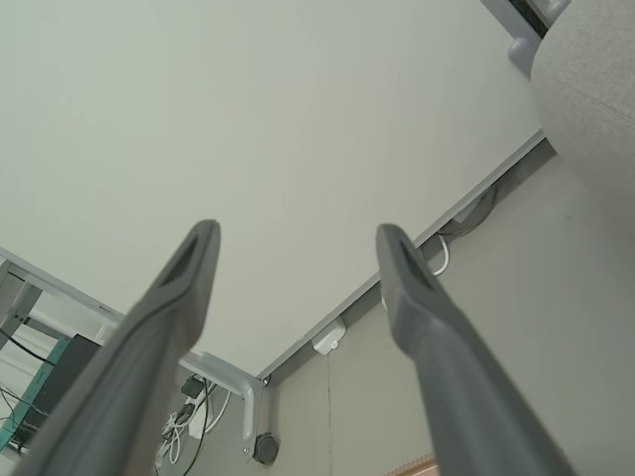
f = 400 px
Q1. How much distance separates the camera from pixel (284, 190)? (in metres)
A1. Around 0.786 metres

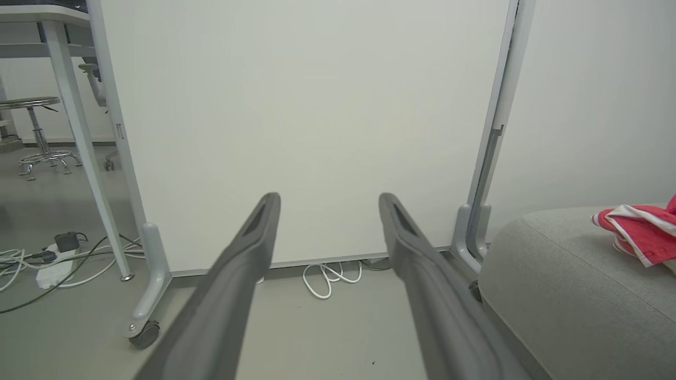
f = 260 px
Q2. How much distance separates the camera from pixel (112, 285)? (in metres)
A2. Around 0.808 metres

